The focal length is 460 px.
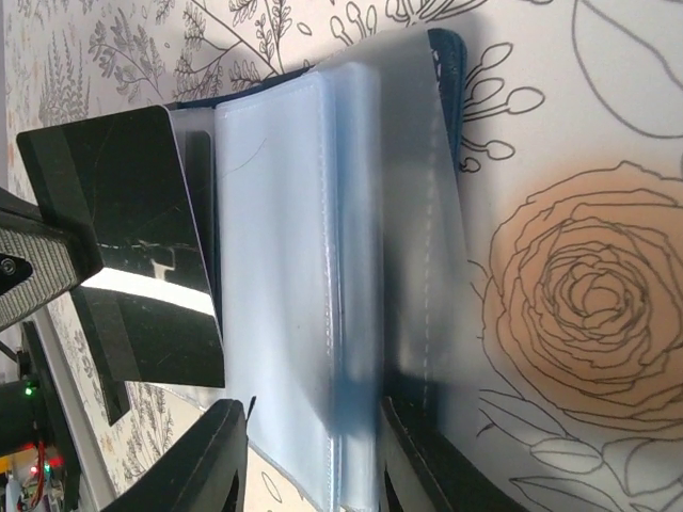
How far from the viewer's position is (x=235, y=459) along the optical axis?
0.085 meters

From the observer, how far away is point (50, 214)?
13.6 cm

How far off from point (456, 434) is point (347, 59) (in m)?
0.074

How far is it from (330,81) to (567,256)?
2.02 inches

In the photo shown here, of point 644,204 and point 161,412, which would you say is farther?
point 161,412

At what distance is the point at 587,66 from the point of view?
0.226ft

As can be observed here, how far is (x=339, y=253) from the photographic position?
0.296 ft

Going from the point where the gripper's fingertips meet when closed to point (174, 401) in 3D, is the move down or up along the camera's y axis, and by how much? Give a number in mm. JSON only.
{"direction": "down", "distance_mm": 29}

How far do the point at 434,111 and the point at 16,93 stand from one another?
511 millimetres

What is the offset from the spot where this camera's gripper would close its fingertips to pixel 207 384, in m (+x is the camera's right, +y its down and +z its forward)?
(-0.037, 0.006, 0.047)

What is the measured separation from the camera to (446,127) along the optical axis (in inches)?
3.21

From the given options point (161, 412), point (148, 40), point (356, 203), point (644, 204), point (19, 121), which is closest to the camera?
point (644, 204)

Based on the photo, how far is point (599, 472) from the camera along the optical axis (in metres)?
0.072

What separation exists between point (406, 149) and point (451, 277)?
2.5 centimetres

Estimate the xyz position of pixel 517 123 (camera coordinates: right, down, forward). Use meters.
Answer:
(0.029, -0.022, 0.077)

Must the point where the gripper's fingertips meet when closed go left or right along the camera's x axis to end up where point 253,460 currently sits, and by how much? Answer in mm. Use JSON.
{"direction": "left", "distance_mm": 24}

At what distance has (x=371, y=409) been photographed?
9.5 centimetres

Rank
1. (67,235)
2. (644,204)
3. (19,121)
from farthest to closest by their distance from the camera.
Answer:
(19,121)
(67,235)
(644,204)

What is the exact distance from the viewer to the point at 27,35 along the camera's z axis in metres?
0.369

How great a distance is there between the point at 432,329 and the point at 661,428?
0.037 m

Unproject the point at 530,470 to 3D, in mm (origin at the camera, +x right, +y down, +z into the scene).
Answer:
(32, 37, 80)

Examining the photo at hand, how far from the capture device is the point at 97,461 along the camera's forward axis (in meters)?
0.312

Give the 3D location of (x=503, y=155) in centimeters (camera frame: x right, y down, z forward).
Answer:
(2.7, -1.7, 7.9)

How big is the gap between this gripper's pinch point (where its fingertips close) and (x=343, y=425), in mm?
6

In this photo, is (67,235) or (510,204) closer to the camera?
(510,204)

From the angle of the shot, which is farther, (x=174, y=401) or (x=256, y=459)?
(x=174, y=401)

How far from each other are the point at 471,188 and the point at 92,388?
30.9cm
